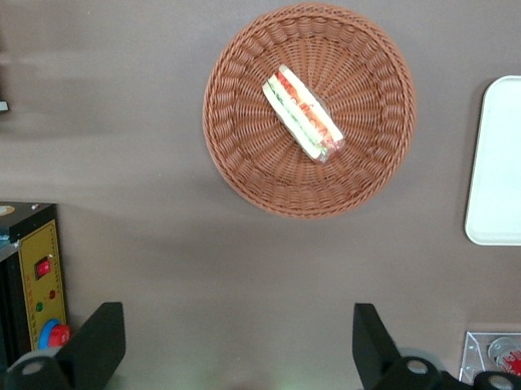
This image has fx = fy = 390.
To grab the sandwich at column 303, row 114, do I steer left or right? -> Right
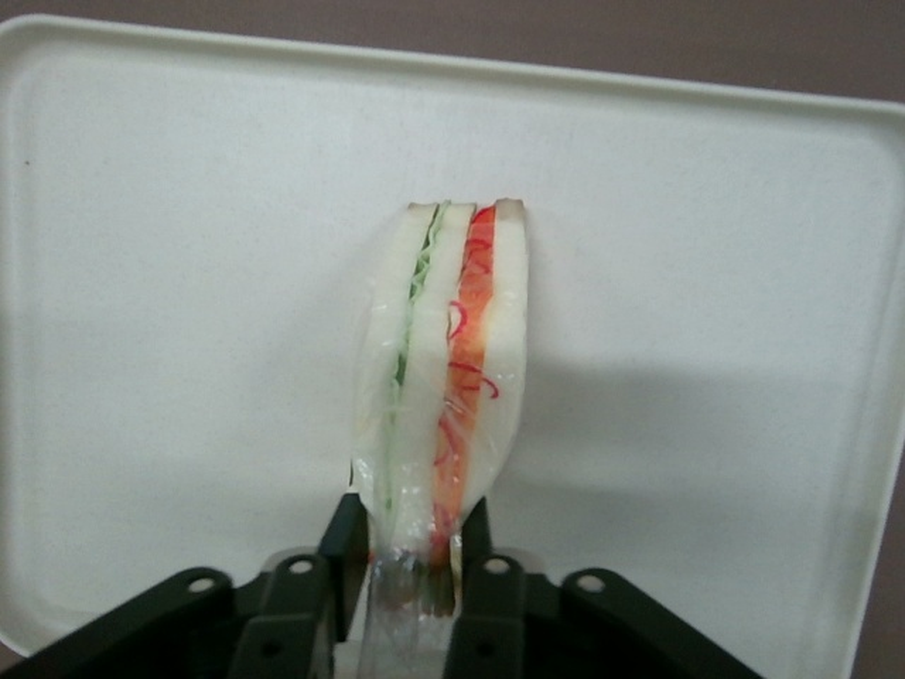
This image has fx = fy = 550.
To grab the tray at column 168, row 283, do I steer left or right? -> Left
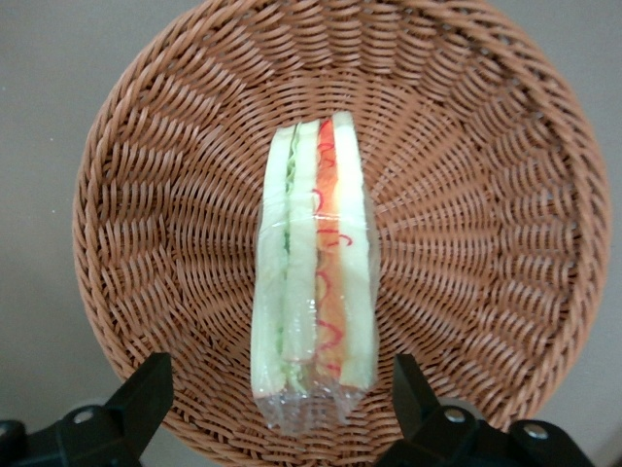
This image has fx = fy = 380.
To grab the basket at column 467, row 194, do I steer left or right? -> Right
